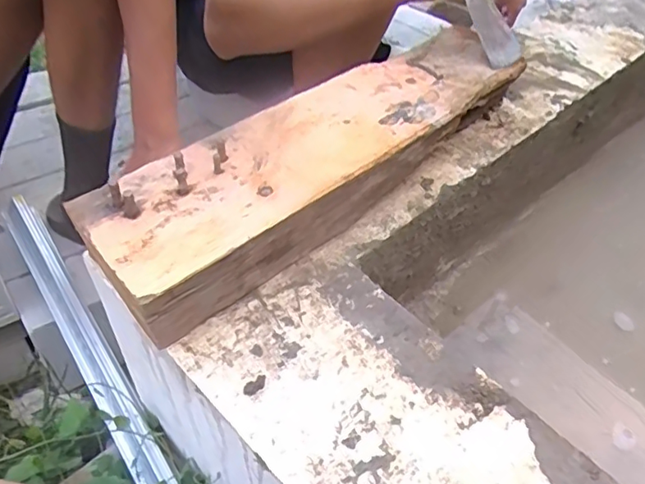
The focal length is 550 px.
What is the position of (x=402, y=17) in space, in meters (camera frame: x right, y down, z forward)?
(0.241, -0.676, 1.664)

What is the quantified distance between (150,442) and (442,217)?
1.331 ft

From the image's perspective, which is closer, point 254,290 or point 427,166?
point 254,290

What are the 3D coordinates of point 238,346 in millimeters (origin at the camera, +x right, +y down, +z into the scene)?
(-63, 79, 415)

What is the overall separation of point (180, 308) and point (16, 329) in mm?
586

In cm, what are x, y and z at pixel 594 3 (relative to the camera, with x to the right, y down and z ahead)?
(45.3, -39.7, 92.0)

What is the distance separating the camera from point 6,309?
31.07 inches

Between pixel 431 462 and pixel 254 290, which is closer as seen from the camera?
pixel 431 462

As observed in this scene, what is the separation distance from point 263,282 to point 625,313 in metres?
0.554

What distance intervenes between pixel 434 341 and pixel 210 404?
0.174 m

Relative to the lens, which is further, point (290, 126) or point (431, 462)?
point (290, 126)

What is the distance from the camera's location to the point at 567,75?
74.4 centimetres

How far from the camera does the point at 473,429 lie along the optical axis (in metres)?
0.381

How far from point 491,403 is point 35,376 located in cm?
87.8

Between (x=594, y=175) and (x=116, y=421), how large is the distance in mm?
886

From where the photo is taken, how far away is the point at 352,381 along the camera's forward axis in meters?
0.401

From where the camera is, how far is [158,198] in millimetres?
437

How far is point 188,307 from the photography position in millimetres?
402

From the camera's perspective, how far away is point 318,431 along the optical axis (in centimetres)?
37.2

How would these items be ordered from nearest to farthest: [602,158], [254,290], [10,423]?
[254,290], [10,423], [602,158]

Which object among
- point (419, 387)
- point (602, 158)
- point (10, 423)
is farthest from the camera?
point (602, 158)

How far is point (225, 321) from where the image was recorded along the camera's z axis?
16.96 inches

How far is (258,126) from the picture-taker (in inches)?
20.33
